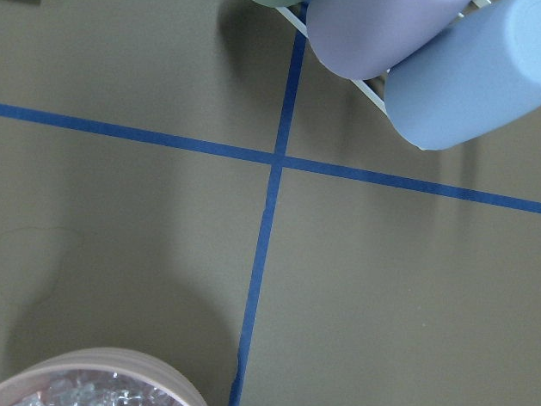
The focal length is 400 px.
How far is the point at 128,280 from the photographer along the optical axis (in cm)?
35.0

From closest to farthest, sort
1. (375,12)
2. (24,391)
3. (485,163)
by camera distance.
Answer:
(375,12)
(24,391)
(485,163)

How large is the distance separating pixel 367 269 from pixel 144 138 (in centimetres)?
23.1

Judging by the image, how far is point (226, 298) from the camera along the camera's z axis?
35.9 cm

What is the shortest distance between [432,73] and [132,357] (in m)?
0.28

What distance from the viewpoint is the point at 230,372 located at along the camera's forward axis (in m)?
0.36

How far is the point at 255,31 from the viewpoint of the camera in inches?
13.41

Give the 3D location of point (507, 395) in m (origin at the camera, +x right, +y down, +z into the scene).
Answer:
(0.234, 0.189, 0.390)

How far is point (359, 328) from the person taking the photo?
0.37m

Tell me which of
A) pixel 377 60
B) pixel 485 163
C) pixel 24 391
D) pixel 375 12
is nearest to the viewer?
pixel 375 12

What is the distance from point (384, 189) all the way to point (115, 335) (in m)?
0.27

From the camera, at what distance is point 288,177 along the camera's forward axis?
13.94 inches

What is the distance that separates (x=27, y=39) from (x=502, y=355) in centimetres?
51.6

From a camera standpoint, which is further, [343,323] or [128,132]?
[343,323]

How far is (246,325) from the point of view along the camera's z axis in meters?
0.36

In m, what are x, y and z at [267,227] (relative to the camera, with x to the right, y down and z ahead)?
(-0.002, 0.022, 0.357)

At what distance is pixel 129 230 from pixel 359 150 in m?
0.21

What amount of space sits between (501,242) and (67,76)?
1.366 ft

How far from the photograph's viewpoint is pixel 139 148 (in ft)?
1.12

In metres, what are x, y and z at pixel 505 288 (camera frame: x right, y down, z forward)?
(0.225, 0.082, 0.381)

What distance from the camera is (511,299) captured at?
0.38 metres

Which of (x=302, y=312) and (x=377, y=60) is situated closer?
(x=377, y=60)
